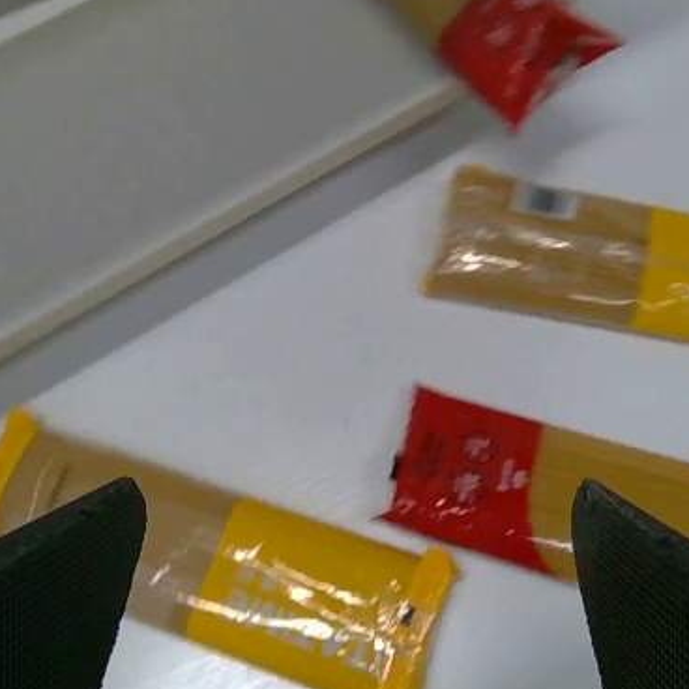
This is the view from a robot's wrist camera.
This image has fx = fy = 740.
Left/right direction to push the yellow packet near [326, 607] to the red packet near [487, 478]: right.
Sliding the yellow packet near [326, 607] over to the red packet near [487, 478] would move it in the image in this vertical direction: up.
